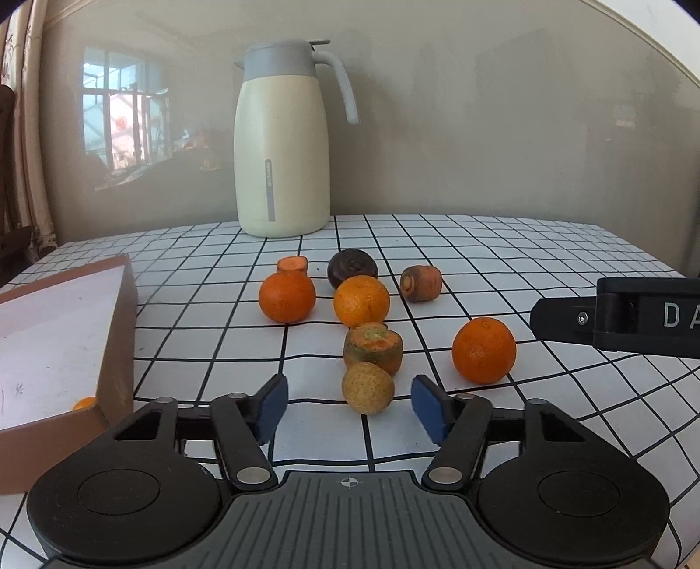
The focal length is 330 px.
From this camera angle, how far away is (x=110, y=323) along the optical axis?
0.15 metres

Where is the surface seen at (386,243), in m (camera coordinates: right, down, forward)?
(0.045, -0.073, 0.395)

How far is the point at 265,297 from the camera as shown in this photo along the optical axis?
0.744 feet

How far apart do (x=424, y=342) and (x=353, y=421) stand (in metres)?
0.08

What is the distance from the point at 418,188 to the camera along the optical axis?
53.0cm

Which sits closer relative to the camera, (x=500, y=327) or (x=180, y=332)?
(x=500, y=327)

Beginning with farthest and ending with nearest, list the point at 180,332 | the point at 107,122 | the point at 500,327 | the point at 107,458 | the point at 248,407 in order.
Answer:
the point at 107,122
the point at 180,332
the point at 500,327
the point at 248,407
the point at 107,458

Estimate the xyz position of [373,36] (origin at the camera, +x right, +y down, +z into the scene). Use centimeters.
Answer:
(3.8, -43.3, 40.2)

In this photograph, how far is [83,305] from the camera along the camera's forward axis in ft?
0.78

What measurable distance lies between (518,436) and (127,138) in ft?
2.19

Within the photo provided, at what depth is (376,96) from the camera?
0.45m

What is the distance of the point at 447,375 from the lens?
0.19 metres

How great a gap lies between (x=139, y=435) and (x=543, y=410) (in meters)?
0.12

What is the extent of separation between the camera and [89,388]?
0.16 metres

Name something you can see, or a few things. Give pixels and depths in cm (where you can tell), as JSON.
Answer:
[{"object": "orange", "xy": [84, 403]}, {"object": "carrot stub", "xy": [373, 348], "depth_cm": 17.6}, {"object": "dark round fruit", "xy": [352, 268]}, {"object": "cream thermos jug", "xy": [282, 145], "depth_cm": 35.8}, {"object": "brown box", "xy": [115, 333], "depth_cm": 15.5}, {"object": "small tan round fruit", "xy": [368, 388], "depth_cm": 15.3}]

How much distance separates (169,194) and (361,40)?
1.383 feet

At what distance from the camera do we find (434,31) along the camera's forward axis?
15.64 inches

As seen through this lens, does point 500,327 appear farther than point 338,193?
No
